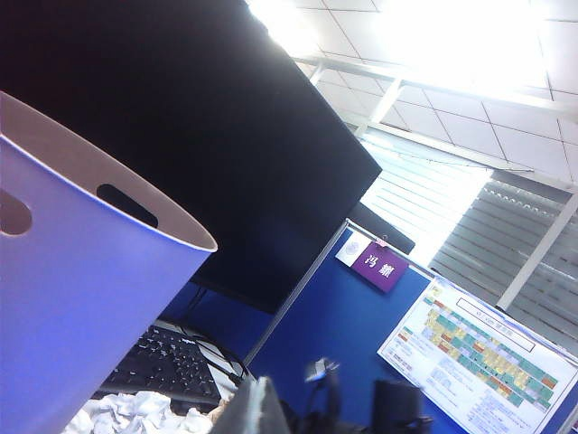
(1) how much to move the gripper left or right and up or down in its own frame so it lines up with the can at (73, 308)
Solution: Left: 11.2 cm and down: 7.1 cm.
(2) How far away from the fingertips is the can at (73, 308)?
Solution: About 16.9 cm.
